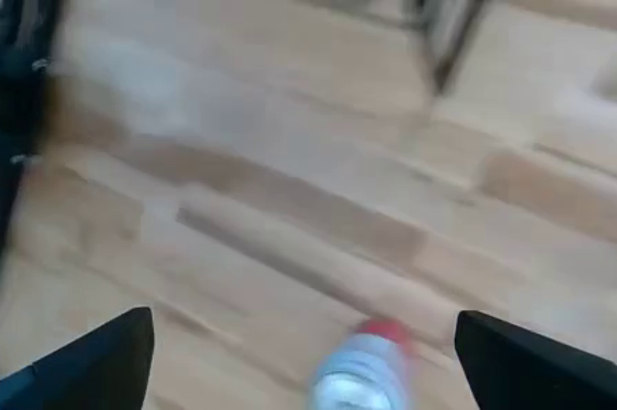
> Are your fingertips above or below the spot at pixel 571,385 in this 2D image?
Above.
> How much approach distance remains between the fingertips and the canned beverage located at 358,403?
13.2 cm.
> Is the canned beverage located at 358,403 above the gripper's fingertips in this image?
No.
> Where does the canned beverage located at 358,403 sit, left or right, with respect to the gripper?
Right.
